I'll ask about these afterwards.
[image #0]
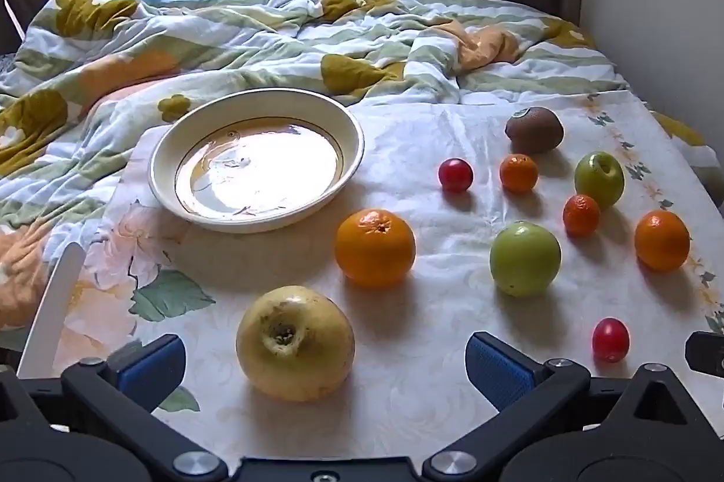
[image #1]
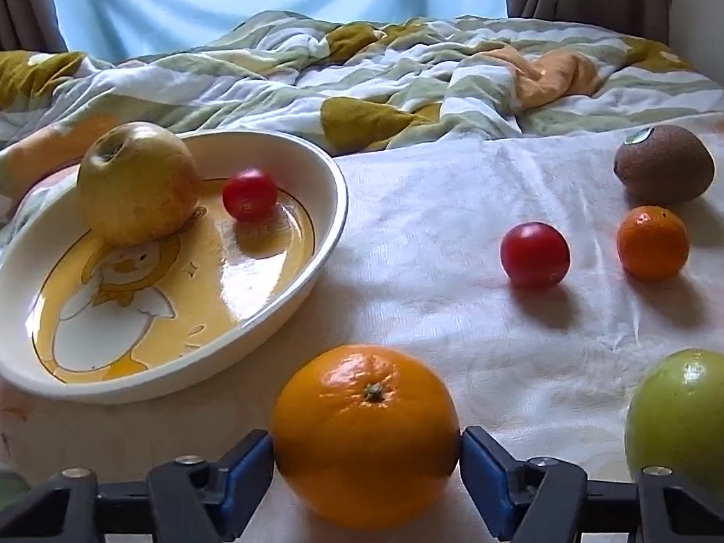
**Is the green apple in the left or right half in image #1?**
Right.

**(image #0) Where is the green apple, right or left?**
Right.

